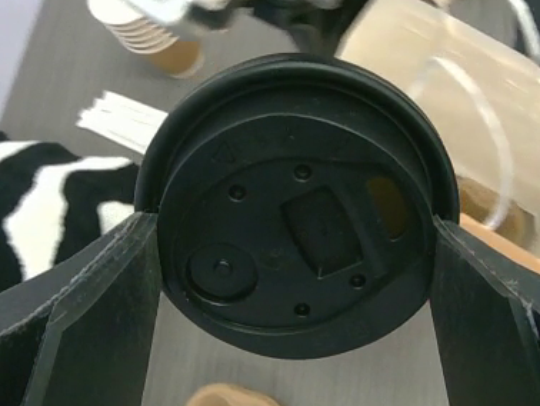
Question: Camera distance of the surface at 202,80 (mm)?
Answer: roughly 750 millimeters

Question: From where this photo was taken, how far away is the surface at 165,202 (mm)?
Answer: roughly 141 millimeters

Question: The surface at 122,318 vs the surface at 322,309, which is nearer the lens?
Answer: the surface at 122,318

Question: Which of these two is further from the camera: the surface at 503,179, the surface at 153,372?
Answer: the surface at 153,372

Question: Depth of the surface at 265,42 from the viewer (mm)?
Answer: roughly 740 millimeters

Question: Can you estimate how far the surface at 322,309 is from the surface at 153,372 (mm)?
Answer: roughly 546 millimeters

